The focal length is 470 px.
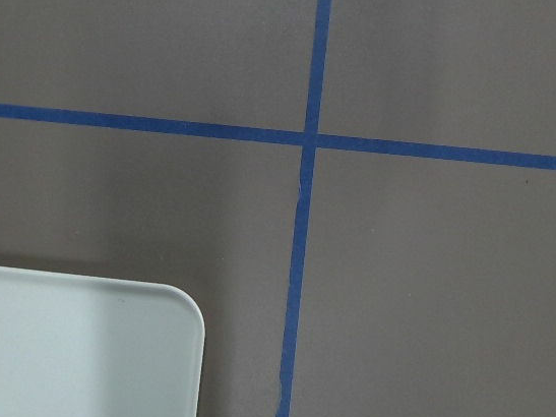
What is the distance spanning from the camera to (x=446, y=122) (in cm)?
35.0

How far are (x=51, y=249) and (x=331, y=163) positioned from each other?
220 mm

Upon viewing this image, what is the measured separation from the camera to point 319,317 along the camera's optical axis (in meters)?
0.35

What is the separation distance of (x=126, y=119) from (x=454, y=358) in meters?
0.30

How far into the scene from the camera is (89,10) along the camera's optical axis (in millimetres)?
349

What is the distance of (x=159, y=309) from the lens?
0.35 metres

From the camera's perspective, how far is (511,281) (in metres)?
0.35

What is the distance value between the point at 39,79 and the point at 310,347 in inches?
11.19

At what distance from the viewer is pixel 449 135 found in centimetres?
35.0

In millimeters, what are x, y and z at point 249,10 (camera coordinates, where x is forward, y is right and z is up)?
(349, -21, 146)

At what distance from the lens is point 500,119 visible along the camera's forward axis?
350mm

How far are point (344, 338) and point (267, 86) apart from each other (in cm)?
19.7

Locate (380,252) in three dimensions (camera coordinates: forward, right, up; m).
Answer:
(0.352, 0.077, -0.033)

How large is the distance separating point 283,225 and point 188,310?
0.10m

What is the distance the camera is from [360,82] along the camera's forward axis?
1.147ft

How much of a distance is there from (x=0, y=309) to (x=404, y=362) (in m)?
0.31

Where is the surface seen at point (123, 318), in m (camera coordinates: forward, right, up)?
(0.349, -0.115, -0.082)

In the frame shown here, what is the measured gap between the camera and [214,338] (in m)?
0.35
